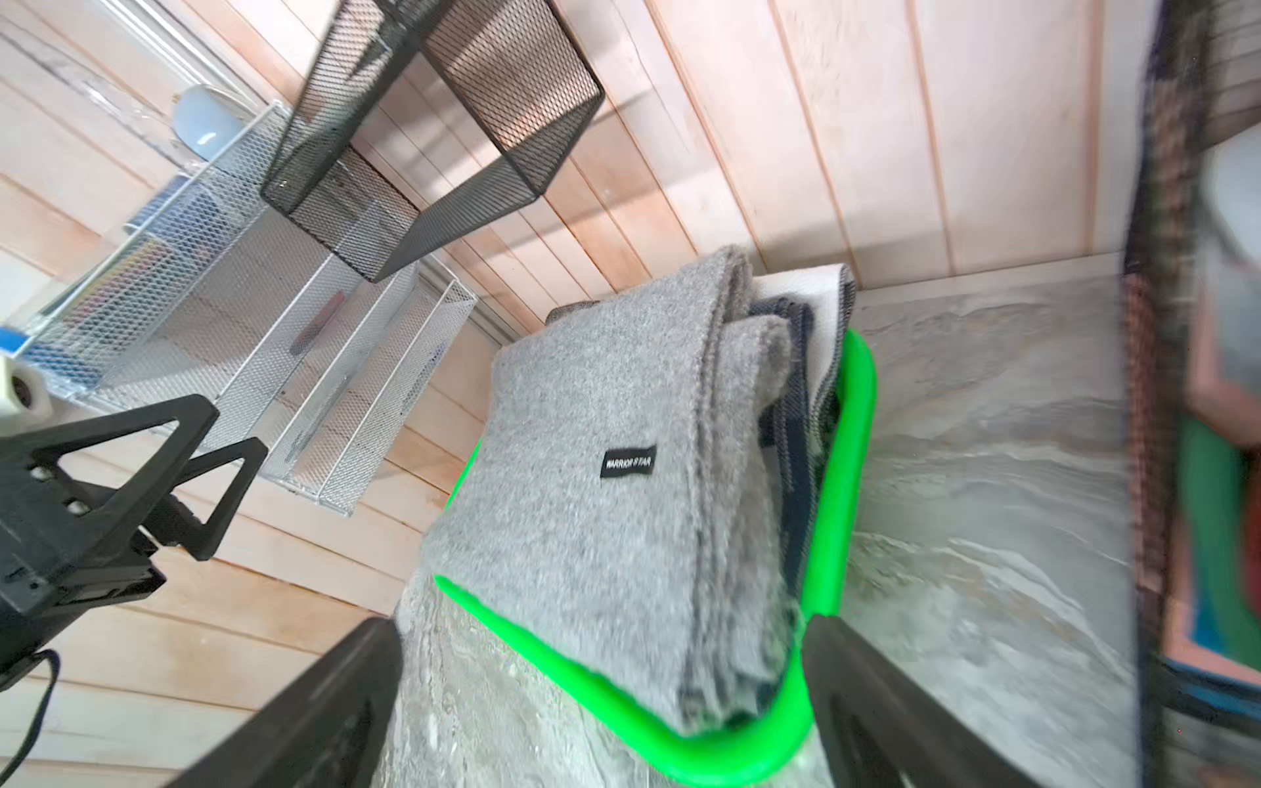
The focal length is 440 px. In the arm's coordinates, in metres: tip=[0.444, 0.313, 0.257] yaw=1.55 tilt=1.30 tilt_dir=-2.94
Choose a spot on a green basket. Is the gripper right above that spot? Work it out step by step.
Green basket: at (737, 756)
Where the gripper would land: (898, 763)
Error right in the image ≈ -0.048 m
Error up in the image ≈ -0.003 m
Image right, in the arm's axes = (cos(yaw), sin(yaw)) = (cos(1.55), sin(1.55)) = (0.021, 1.000)
Image up, in the arm's axes = (-sin(yaw), cos(yaw)) = (-1.000, 0.021)
Move = error right · image right + error up · image up = -0.048 · (0.021, 1.000) + (-0.003) · (-1.000, 0.021) = (0.002, -0.048) m
New position = tip + move = (0.444, 0.313) + (0.002, -0.048) = (0.446, 0.265) m
Distance to move = √(0.002² + (-0.048)²) = 0.048 m
Lined up (within 0.02 m)? 0.048 ≥ 0.02, so no
